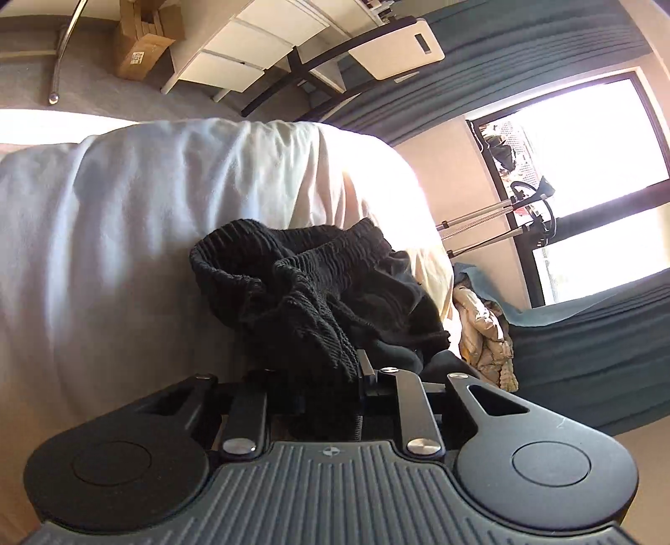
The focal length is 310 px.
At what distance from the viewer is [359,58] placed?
104.7cm

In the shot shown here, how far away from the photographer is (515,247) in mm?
1674

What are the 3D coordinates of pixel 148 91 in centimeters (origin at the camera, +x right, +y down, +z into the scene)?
(-66.8, -69.1, 85.1)

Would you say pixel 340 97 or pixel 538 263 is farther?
pixel 538 263

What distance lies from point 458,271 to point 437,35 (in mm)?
1433

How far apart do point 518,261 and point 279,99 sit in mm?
1716

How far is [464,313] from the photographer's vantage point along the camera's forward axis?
1.385 m

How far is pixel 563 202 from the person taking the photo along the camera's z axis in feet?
5.096

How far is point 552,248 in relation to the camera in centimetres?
163.7

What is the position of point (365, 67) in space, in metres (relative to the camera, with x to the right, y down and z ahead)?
(0.145, -0.906, 1.109)

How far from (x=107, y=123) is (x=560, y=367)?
2553 mm

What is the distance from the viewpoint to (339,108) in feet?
5.884

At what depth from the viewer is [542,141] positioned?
4.999ft

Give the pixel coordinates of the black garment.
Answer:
[318, 289]

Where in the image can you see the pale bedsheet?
(125,234)

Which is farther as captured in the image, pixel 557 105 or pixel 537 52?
pixel 557 105

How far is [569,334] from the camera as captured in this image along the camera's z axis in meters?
1.493

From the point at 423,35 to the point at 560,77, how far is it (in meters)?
1.008

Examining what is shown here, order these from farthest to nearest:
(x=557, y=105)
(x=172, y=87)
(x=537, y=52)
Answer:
(x=557, y=105) > (x=537, y=52) > (x=172, y=87)
